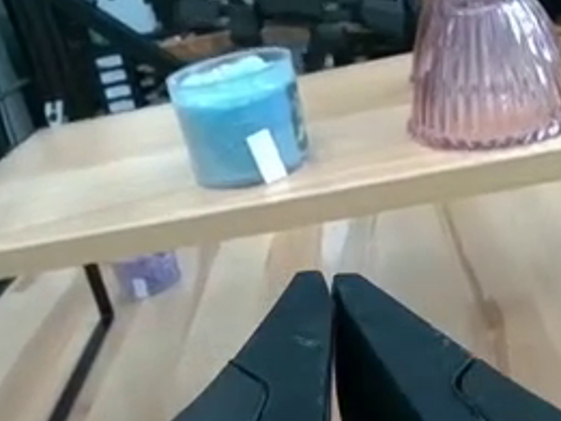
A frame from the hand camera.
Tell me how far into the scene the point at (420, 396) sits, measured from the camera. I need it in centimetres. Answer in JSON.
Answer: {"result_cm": 6.9}
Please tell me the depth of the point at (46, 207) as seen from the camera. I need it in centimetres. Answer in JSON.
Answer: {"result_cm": 30.1}
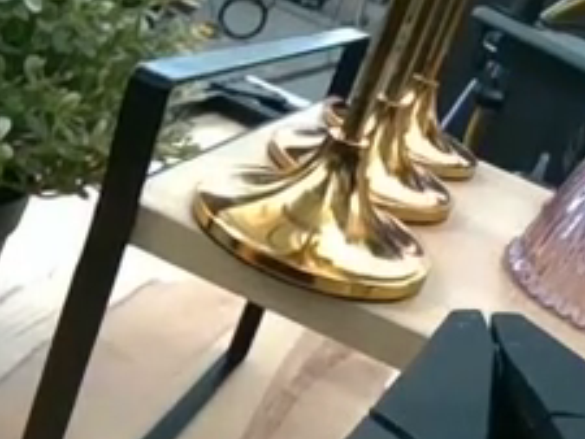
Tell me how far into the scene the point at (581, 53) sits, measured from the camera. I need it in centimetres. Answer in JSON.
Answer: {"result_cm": 108.6}
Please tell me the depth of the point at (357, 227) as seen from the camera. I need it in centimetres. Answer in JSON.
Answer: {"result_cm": 22.4}
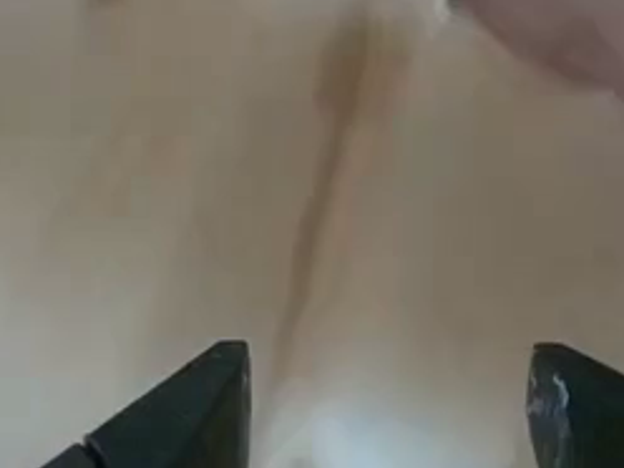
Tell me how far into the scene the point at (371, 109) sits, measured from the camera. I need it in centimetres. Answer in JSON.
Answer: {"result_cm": 26.4}
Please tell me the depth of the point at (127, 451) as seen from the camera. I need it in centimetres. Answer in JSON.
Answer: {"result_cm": 7.3}
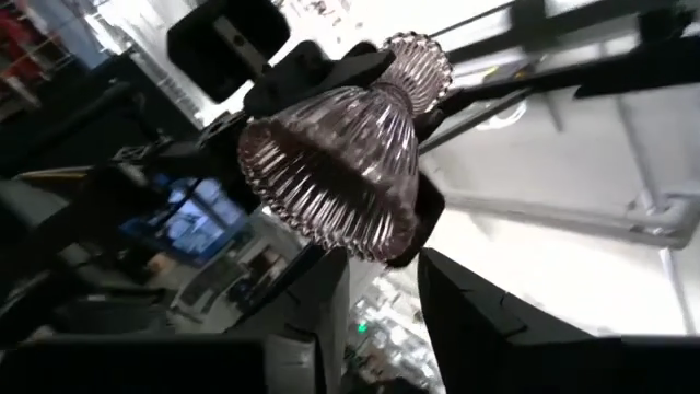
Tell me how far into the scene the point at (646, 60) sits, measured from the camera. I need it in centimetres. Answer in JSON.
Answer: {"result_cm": 45.5}
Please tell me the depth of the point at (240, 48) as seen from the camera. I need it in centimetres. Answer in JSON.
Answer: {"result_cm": 23.5}
